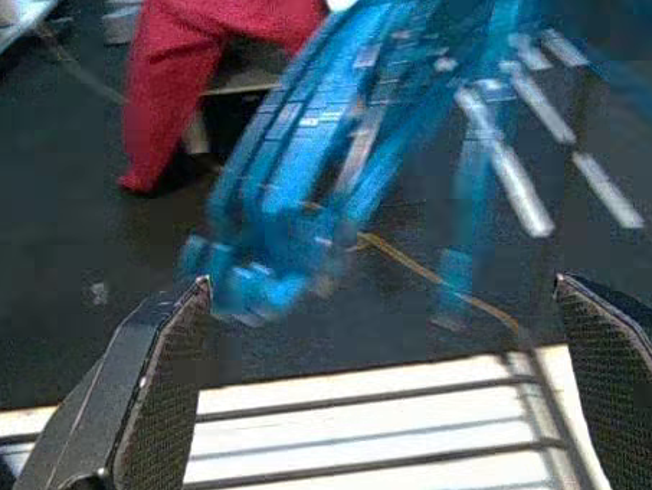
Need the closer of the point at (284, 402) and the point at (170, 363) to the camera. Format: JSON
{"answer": "point at (170, 363)"}

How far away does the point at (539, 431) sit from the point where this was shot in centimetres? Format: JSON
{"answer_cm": 89.6}

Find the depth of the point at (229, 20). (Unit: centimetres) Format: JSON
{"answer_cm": 113.6}

